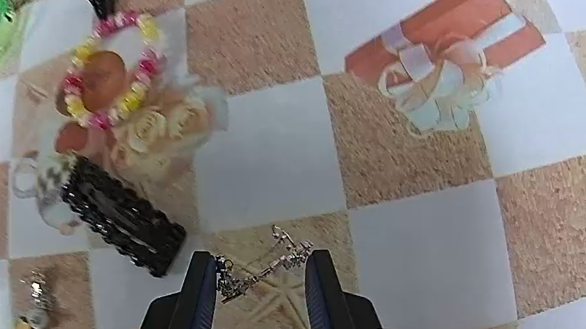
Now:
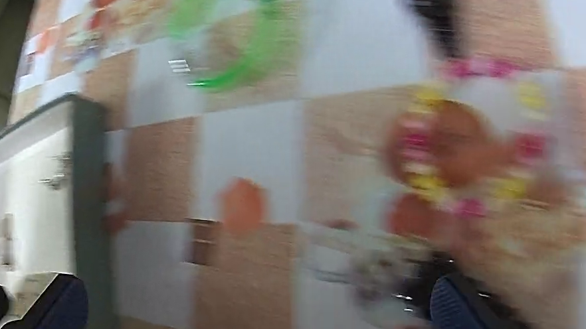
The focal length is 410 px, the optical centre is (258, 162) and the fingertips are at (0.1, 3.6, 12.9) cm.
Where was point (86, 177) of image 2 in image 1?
out of view
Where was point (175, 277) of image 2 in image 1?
out of view
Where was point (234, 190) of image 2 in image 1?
out of view
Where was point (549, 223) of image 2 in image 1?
[164, 122]
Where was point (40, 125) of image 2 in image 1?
out of view
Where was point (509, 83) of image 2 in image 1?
[138, 28]
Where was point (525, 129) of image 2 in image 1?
[144, 57]
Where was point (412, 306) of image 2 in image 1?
[70, 205]
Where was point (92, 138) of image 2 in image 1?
out of view
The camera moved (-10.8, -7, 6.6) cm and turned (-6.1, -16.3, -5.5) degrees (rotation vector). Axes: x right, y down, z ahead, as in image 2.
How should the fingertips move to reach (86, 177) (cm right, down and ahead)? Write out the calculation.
Same point in image 1: out of view, so can't triangulate
Depth ≈ 25.8 cm
Right of the camera ≈ -11.5 cm
Down from the camera ≈ 1.0 cm
From the fingertips = (right, down, depth) - fingertips = (-11.5, 1.0, 25.8) - (0.1, 3.6, 12.9) = (-11.6, -2.6, 12.9) cm
Between the fingers? no
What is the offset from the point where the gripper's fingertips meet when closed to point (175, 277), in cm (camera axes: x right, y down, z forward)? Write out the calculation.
Same point in image 1: out of view, so can't triangulate
Depth ≈ 23.1 cm
Right of the camera ≈ -4.9 cm
Down from the camera ≈ 6.8 cm
From the fingertips = (right, down, depth) - fingertips = (-4.9, 6.8, 23.1) - (0.1, 3.6, 12.9) = (-5.0, 3.2, 10.2) cm
Between the fingers? no
